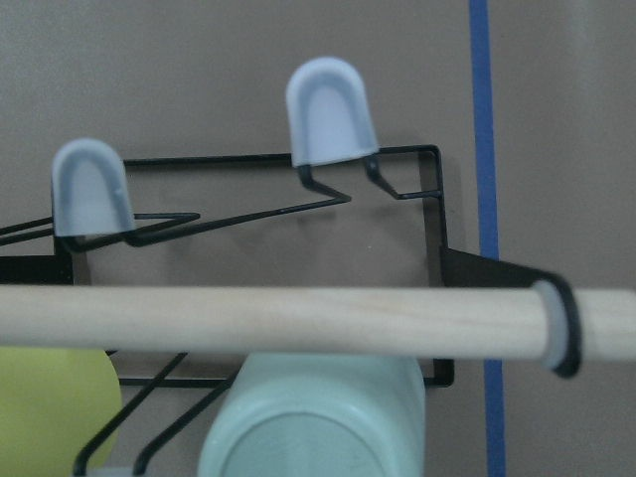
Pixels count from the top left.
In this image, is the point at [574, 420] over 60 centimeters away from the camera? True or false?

false

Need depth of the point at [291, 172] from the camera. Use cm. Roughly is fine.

around 27 centimeters

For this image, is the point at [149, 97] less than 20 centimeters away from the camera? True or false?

false

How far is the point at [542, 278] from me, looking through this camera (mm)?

around 94 millimeters

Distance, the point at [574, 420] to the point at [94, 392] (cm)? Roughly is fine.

around 25 centimeters

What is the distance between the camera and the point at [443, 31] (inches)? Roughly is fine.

around 10 inches

